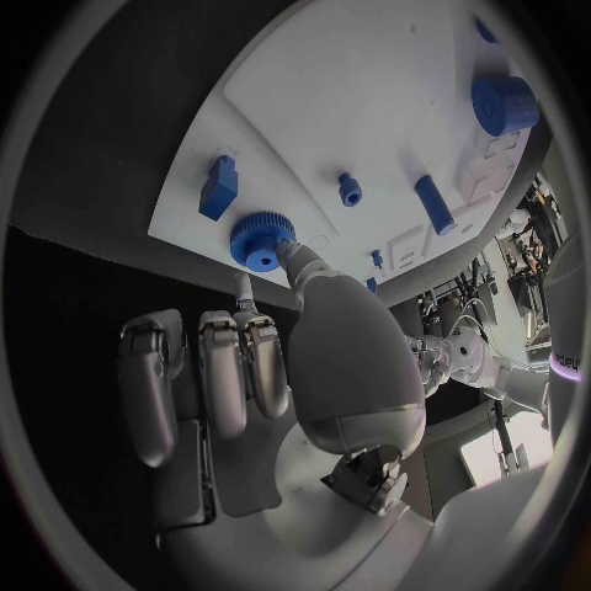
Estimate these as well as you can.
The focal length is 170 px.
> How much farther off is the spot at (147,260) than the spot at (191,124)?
~7.5 cm
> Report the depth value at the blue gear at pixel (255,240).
~12.7 cm
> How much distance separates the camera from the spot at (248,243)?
~13.0 cm
